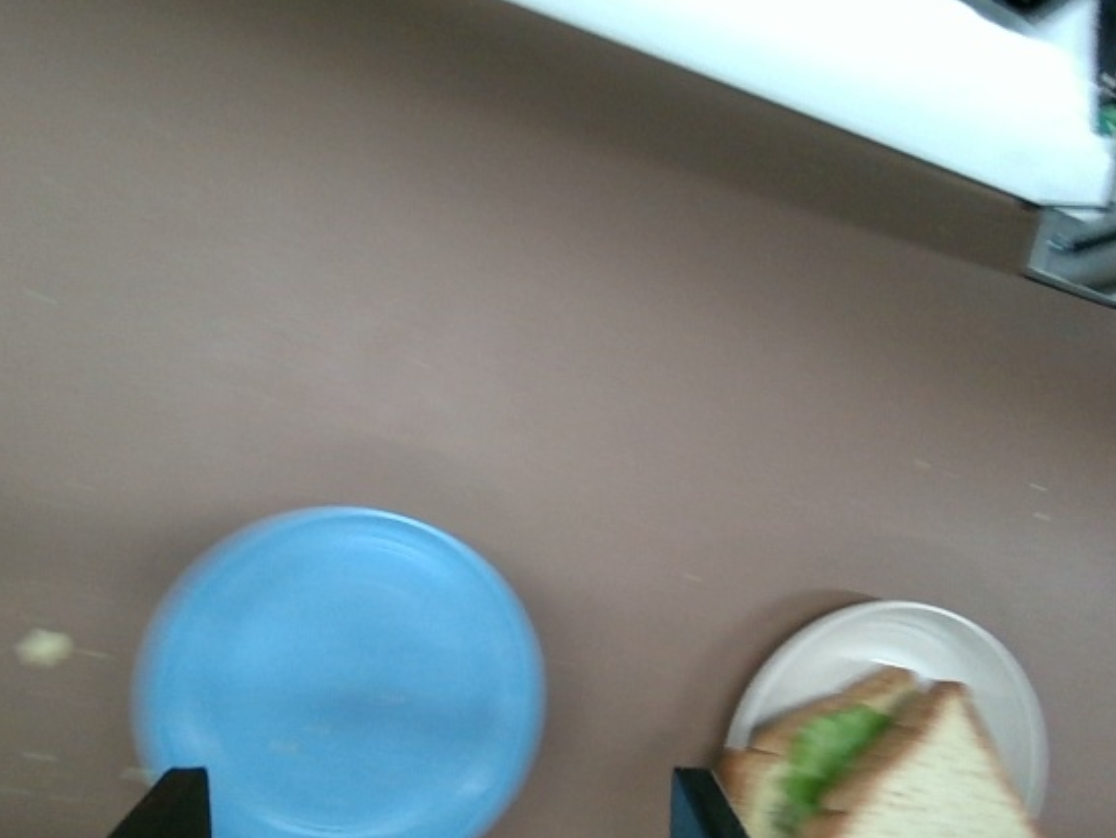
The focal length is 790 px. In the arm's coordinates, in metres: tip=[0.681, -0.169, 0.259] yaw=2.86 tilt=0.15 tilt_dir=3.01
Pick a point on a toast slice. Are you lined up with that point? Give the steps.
Toast slice: at (925, 828)
Where the gripper would land: (404, 572)
Offset right in the image ≈ 0.280 m
Offset up in the image ≈ -0.146 m
Image right, in the arm's axes = (cos(yaw), sin(yaw)) = (cos(2.86), sin(2.86)) = (-0.961, 0.278)
Image up, in the arm's axes = (-sin(yaw), cos(yaw)) = (-0.278, -0.961)
Move = offset right * image right + offset up * image up = 0.280 * (-0.961, 0.278) + (-0.146) * (-0.278, -0.961) = (-0.228, 0.218) m
Target = tip + move = (0.681, -0.169) + (-0.228, 0.218) = (0.453, 0.049) m
Distance to move = sqrt((-0.228)^2 + 0.218^2) = 0.315 m
Lined up (within 0.02 m)? 0.315 >= 0.02, so no
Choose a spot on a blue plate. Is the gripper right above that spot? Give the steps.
Blue plate: at (338, 660)
Where the gripper would land: (404, 572)
Offset right in the image ≈ -0.037 m
Offset up in the image ≈ -0.046 m
Image right, in the arm's axes = (cos(yaw), sin(yaw)) = (cos(2.86), sin(2.86)) = (-0.961, 0.278)
Image up, in the arm's axes = (-sin(yaw), cos(yaw)) = (-0.278, -0.961)
Move = offset right * image right + offset up * image up = -0.037 * (-0.961, 0.278) + (-0.046) * (-0.278, -0.961) = (0.048, 0.034) m
Target = tip + move = (0.681, -0.169) + (0.048, 0.034) = (0.729, -0.135) m
Distance to move = sqrt(0.048^2 + 0.034^2) = 0.059 m
Lined up (within 0.02 m)? 0.059 >= 0.02, so no
